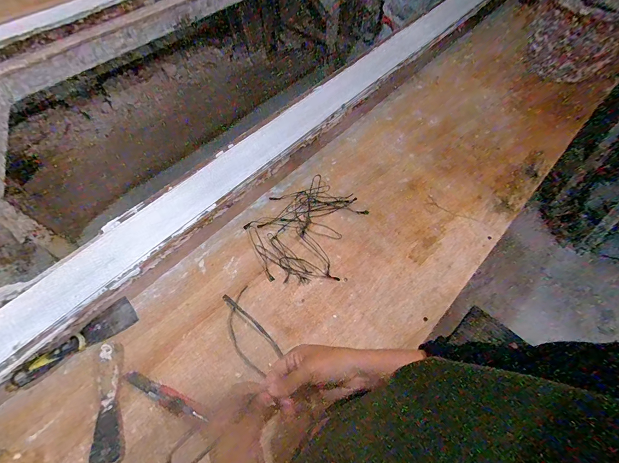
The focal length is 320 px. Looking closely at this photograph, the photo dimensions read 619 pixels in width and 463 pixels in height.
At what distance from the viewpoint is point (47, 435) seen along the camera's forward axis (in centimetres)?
47.4

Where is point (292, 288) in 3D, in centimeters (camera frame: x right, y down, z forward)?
(-3.1, 10.7, 59.9)

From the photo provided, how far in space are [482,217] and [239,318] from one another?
53.8cm

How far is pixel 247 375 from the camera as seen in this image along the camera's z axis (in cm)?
51.7

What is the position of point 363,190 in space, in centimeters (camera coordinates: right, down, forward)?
(12.1, -9.2, 71.4)

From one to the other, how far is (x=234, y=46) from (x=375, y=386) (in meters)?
1.610

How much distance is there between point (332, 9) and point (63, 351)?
180.0 cm

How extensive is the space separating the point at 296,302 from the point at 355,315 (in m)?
0.108

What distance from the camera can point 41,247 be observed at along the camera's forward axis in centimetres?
135.8

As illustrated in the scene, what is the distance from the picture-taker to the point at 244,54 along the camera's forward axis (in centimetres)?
154.5

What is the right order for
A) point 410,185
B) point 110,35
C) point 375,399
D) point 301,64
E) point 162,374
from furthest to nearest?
1. point 301,64
2. point 110,35
3. point 410,185
4. point 162,374
5. point 375,399

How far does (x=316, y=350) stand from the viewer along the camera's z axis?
38.2 cm

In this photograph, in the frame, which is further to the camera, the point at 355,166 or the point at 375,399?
the point at 355,166

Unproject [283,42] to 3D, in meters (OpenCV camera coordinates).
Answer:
(-0.128, -0.935, 1.576)

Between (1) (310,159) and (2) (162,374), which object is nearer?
(2) (162,374)

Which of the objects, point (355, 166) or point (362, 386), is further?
point (355, 166)

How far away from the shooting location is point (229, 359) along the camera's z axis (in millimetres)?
530

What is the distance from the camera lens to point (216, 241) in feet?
2.136

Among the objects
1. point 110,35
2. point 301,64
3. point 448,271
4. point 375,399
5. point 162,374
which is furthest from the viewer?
point 301,64

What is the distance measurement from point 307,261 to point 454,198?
1.165 feet

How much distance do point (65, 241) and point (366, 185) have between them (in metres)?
1.430

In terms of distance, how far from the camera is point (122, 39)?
112.7cm

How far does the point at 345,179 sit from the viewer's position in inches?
28.63
